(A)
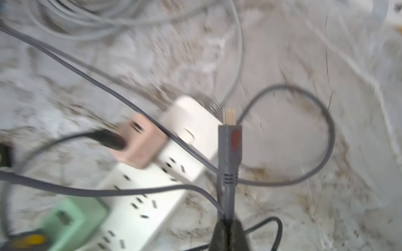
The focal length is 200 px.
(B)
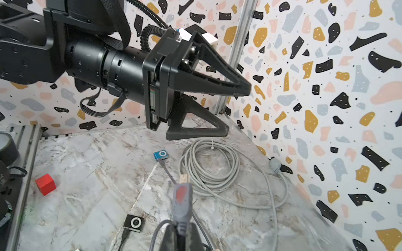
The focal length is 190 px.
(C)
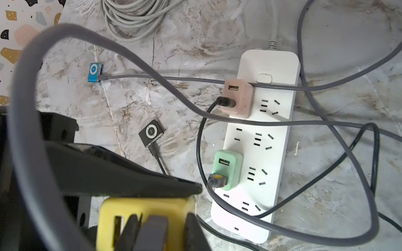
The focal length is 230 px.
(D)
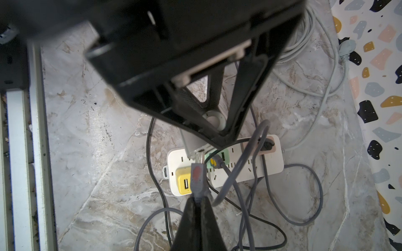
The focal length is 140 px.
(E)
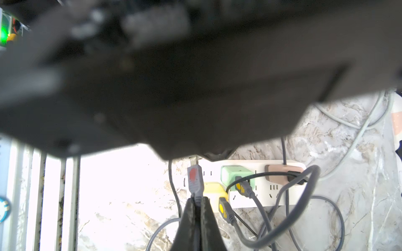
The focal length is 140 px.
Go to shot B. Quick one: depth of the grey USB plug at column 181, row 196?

The grey USB plug at column 181, row 196 is at a depth of 9.6 centimeters.

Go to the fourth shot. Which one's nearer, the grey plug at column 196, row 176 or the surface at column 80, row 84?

In the depth comparison of the grey plug at column 196, row 176 and the surface at column 80, row 84, the closer one is the grey plug at column 196, row 176.

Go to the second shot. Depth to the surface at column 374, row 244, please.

The surface at column 374, row 244 has a depth from the camera of 50.1 centimeters.

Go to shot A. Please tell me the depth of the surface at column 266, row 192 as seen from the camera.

From the lens, the surface at column 266, row 192 is about 23.8 centimeters away.

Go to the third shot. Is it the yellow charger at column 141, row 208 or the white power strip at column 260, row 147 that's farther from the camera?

Of the yellow charger at column 141, row 208 and the white power strip at column 260, row 147, the more distant from the viewpoint is the white power strip.

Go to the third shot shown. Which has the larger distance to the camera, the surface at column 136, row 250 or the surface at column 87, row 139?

In terms of distance to the camera, between the surface at column 136, row 250 and the surface at column 87, row 139 the larger belongs to the surface at column 87, row 139.

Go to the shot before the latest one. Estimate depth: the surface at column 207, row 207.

The camera's distance to the surface at column 207, row 207 comes out to 8.2 centimeters.

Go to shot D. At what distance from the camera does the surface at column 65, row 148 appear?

The camera is separated from the surface at column 65, row 148 by 23.4 centimeters.

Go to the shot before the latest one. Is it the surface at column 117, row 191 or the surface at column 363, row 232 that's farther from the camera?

Comparing the surface at column 117, row 191 with the surface at column 363, row 232, the object at greater depth is the surface at column 363, row 232.

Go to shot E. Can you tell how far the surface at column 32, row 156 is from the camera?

The camera is separated from the surface at column 32, row 156 by 22.7 centimeters.

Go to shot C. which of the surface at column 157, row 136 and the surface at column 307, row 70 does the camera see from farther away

Measured from the camera, the farther of the surface at column 157, row 136 and the surface at column 307, row 70 is the surface at column 157, row 136.

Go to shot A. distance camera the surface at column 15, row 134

The surface at column 15, row 134 is at a depth of 27.6 centimeters.

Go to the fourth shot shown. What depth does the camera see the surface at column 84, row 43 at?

Looking through the camera, the surface at column 84, row 43 is about 25.9 centimeters away.

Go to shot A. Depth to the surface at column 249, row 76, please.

The photo places the surface at column 249, row 76 at a depth of 28.2 centimeters.

